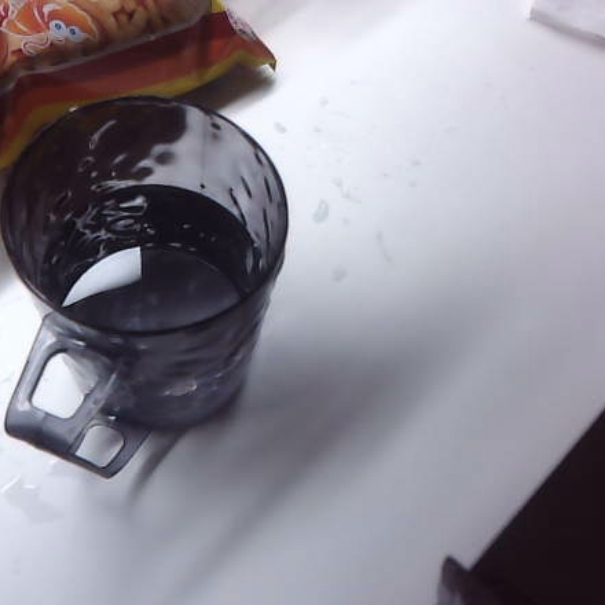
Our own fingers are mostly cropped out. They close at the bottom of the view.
Question: To aim at the cup at 145,206, must I shift up or down in what my camera sees?
a: down
b: up
Answer: b: up

Question: What distance along the pointing axis separates the jaws from the cup at 145,206?
a: 14.6 cm
b: 6.6 cm
c: 1.4 cm
d: 3.0 cm
Answer: a: 14.6 cm

Question: How far do I shift left or right to line up with the cup at 145,206?
a: 2.9 cm to the right
b: 2.9 cm to the left
Answer: b: 2.9 cm to the left

